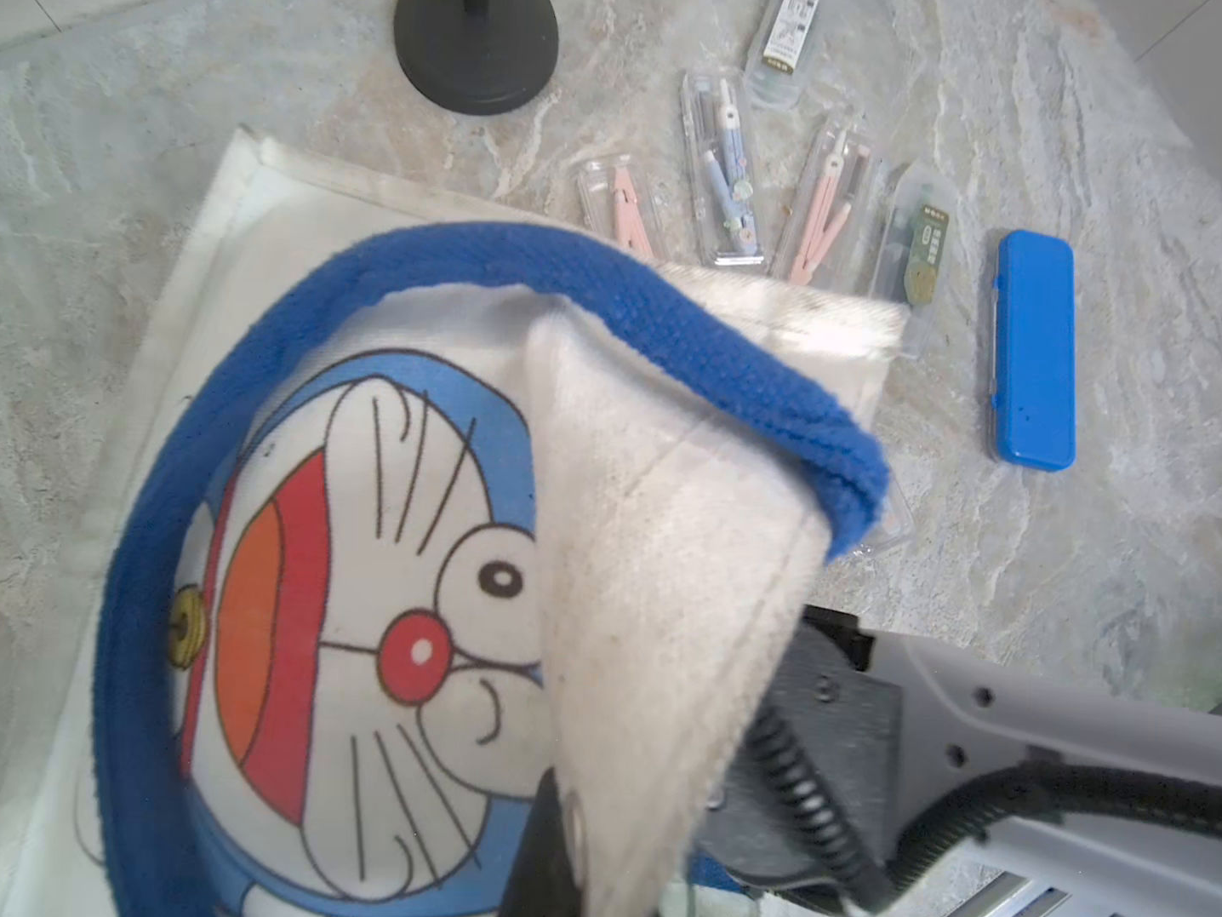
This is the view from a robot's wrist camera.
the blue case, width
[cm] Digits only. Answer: 5.4
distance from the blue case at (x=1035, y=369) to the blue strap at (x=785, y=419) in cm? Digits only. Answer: 38.8
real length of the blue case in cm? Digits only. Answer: 15.6
